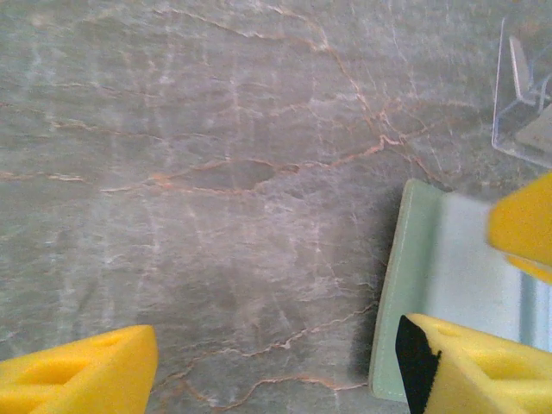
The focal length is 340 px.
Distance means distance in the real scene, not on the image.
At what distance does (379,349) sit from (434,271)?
53mm

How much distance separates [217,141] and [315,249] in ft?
0.245

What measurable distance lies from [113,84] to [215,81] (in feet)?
0.170

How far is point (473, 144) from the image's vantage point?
20.4 centimetres

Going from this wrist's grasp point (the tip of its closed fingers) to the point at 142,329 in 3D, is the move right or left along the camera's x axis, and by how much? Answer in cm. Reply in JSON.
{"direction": "left", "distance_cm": 3.4}

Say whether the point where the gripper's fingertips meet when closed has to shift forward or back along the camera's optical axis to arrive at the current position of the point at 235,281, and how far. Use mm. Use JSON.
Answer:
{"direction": "forward", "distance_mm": 67}

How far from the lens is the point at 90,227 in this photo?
15.5 centimetres

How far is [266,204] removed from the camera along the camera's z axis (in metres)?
0.172

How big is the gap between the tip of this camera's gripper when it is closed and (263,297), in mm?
68

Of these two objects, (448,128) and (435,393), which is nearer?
(435,393)

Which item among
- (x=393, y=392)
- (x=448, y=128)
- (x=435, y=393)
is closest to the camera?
(x=435, y=393)

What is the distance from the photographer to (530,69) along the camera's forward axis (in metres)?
0.227

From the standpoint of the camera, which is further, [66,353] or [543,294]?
[543,294]

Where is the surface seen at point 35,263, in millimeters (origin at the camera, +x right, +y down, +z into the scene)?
(-103, 24, 147)

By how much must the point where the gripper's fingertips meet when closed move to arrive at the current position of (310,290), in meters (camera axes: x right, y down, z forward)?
(0.017, 0.006, 0.072)

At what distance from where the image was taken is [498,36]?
229 mm

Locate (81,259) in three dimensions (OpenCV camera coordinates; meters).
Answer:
(-0.085, 0.023, 0.151)

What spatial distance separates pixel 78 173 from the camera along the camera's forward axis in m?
0.159

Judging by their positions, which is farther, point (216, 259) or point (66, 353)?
point (216, 259)

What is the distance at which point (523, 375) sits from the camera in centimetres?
6.5

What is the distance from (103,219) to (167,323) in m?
0.056

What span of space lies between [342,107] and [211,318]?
0.133 m

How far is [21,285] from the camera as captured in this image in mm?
144

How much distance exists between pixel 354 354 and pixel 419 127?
13.3cm

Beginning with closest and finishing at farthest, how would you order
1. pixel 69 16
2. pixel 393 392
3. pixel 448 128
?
pixel 393 392 → pixel 69 16 → pixel 448 128

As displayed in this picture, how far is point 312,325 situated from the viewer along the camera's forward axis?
6.38 inches

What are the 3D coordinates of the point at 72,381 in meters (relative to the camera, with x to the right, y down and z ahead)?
(-0.037, 0.032, 0.062)
